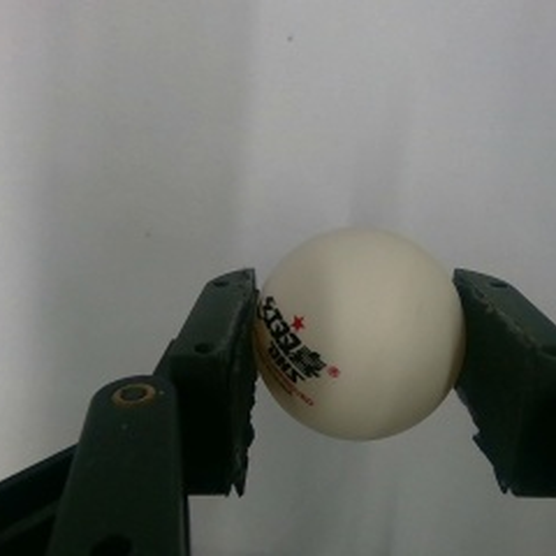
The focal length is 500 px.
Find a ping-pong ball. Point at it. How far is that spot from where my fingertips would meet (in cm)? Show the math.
Where the fingertips would meet: at (355, 307), depth ≈ 11.2 cm
Ping-pong ball: at (360, 316), depth ≈ 6.7 cm
Forward = object depth − fingertip depth = 6.7 − 11.2 = -4.5 cm
Right of the fingertips ≈ -0.4 cm
Down from the fingertips ≈ -0.1 cm
Straight-line distance = √(forward² + right² + down²) = √((-4.5)² + (-0.4)² + (-0.1)²) = 4.5 cm
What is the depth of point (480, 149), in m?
0.147
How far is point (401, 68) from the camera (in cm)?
14.5
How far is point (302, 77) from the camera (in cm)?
14.7
